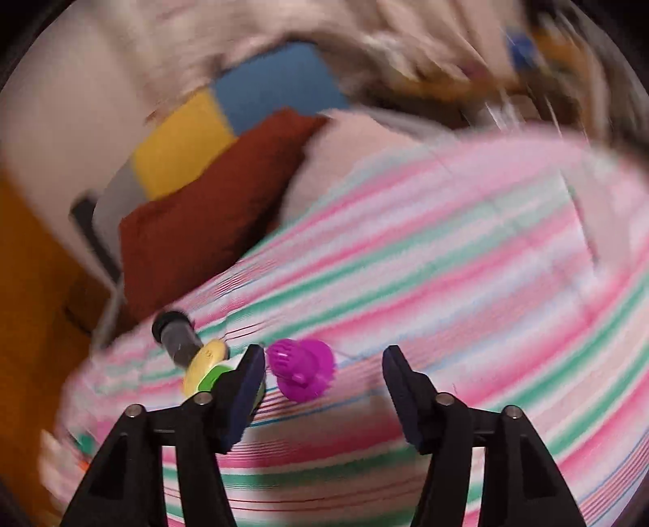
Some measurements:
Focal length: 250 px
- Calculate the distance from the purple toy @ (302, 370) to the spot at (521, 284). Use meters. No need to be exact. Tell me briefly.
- About 0.18 m.
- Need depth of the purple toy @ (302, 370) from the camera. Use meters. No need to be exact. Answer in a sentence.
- It's 0.17 m away.
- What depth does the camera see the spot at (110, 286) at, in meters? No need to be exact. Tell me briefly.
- Estimated at 1.17 m.
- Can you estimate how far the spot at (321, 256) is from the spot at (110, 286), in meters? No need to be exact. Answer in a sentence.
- They're about 1.63 m apart.
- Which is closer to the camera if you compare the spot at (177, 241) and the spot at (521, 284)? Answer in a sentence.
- The spot at (521, 284) is in front.
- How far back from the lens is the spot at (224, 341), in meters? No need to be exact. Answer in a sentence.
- It's 0.25 m away.
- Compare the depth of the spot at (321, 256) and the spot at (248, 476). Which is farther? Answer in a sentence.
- The spot at (321, 256) is the farther one.
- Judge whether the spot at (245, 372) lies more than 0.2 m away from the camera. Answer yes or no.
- No.
